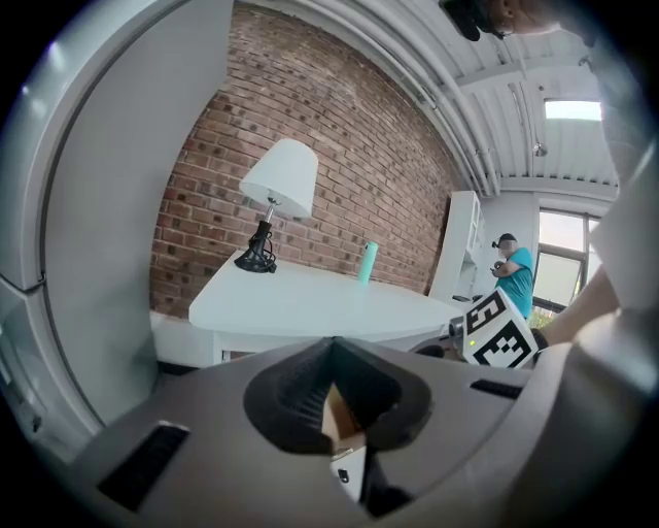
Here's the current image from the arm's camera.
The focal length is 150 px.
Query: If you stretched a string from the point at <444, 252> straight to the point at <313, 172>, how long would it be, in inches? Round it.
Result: Somewhere around 62 in.
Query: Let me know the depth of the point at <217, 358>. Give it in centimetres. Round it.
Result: Maybe 19 cm.
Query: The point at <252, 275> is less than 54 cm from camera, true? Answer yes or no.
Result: yes
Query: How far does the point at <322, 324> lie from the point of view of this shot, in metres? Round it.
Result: Maybe 0.22 m.
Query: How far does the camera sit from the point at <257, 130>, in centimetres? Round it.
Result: Depth: 55 cm.
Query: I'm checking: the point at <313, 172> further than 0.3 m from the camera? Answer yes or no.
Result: yes
